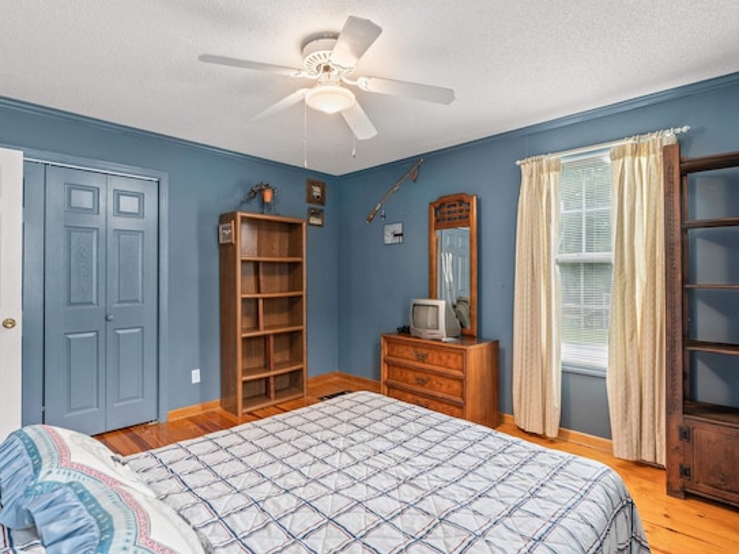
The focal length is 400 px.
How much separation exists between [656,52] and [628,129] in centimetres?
73

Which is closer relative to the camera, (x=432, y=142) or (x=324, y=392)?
(x=432, y=142)

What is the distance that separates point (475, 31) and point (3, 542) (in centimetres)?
253

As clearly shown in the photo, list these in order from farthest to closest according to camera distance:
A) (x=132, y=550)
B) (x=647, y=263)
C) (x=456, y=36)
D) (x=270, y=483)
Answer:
(x=647, y=263), (x=456, y=36), (x=270, y=483), (x=132, y=550)

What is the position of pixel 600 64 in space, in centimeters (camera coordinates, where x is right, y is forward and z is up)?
(132, 232, 121)

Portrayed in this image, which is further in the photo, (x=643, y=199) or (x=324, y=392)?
(x=324, y=392)

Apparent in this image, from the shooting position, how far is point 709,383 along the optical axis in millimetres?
2541

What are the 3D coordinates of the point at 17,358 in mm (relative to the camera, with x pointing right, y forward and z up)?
(-2390, 2712, -554)

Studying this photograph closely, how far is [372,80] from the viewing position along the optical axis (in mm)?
1986

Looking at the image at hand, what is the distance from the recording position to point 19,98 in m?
2.74

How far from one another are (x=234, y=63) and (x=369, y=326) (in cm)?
328

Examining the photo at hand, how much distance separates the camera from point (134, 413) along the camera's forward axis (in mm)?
3372

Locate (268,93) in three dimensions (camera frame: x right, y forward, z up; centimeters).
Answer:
(-67, 267, 122)

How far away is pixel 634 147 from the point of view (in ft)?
8.95

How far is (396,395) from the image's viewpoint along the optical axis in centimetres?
368

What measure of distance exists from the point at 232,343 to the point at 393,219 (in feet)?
6.77

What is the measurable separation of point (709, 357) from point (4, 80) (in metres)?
4.68

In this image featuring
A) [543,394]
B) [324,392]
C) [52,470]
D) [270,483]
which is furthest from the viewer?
[324,392]

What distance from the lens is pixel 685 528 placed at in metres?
2.09

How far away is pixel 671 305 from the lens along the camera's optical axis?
7.74 ft

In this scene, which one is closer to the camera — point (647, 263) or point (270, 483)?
point (270, 483)

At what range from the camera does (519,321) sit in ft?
10.8

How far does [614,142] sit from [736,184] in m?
0.74
